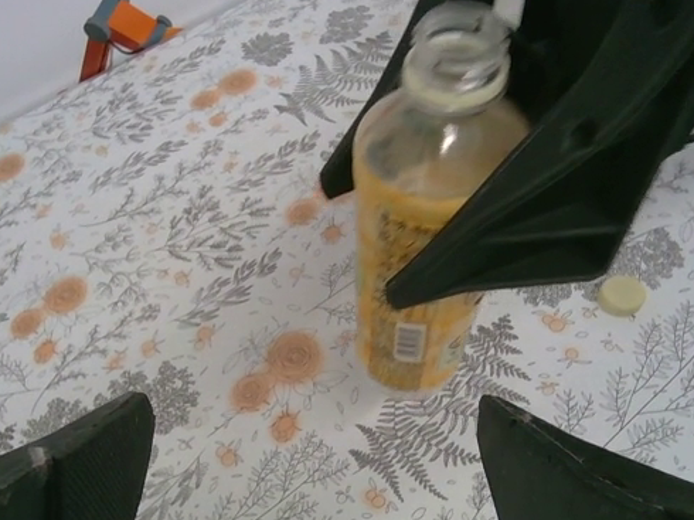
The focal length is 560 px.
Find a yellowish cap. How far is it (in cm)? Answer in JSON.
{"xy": [622, 294], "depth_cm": 39.8}
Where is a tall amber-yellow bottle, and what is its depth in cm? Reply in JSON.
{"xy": [431, 142], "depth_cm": 17.7}
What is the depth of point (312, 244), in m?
0.475
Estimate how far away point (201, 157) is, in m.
0.547
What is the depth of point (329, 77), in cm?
57.4
